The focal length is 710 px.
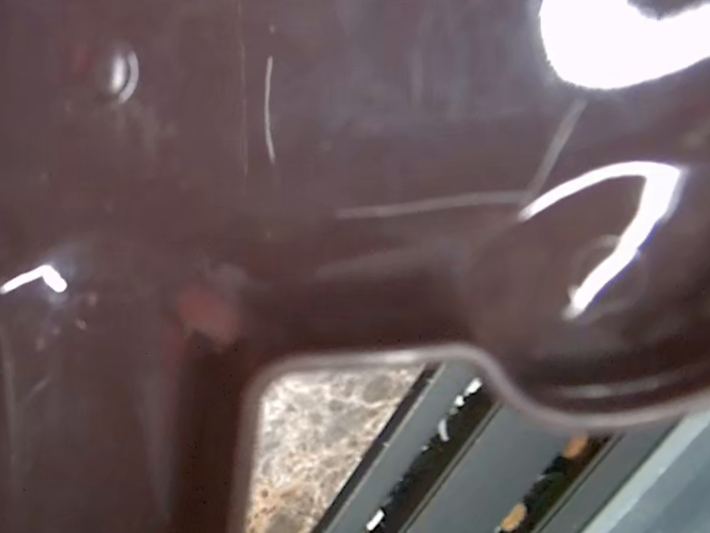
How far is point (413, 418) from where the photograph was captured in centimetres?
19.3

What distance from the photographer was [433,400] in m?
0.19

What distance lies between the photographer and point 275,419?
0.19 m

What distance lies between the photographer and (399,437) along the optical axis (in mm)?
194

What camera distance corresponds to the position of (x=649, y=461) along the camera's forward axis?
209mm
